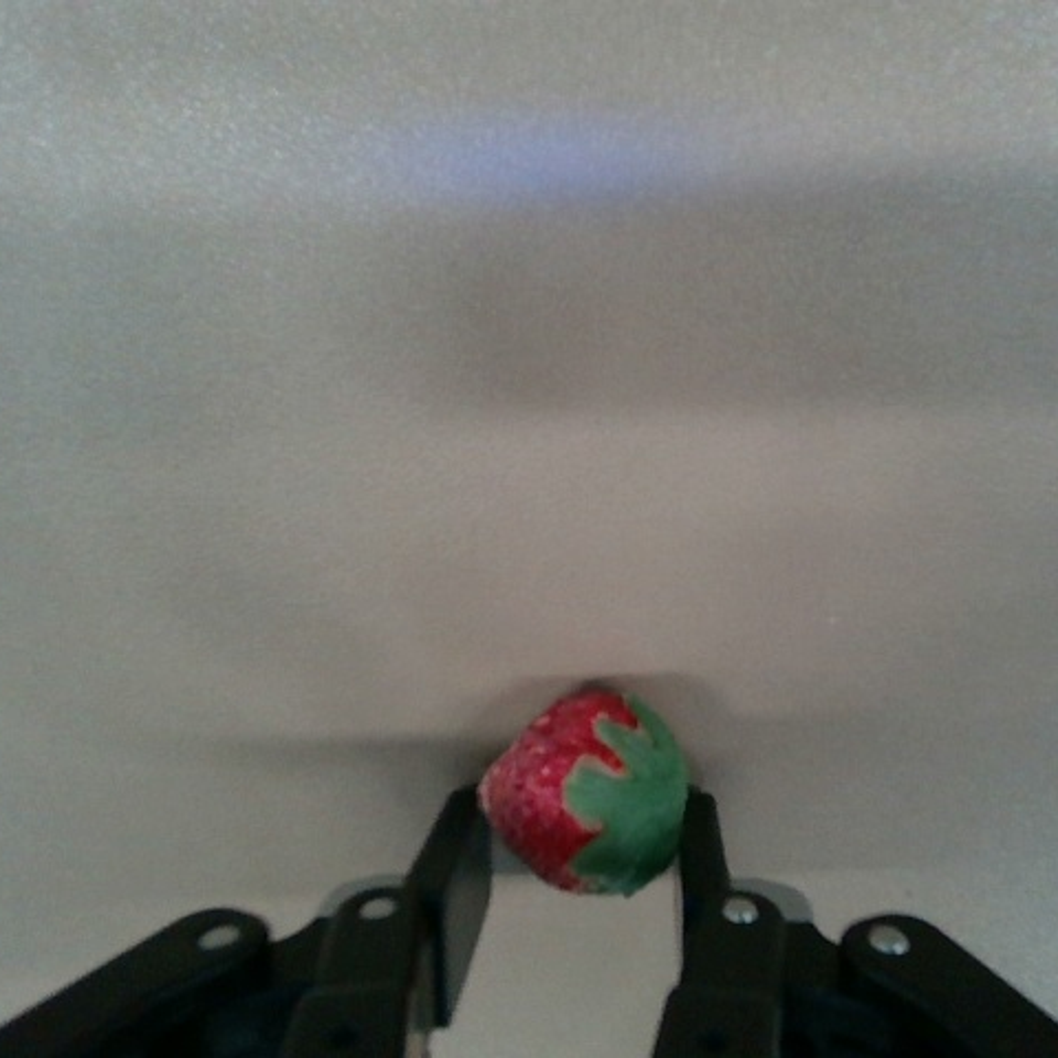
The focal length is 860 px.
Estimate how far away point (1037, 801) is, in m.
0.156
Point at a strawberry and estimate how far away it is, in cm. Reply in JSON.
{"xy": [585, 794], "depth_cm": 13.0}
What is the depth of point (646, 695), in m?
0.146
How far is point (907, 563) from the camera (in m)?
0.137
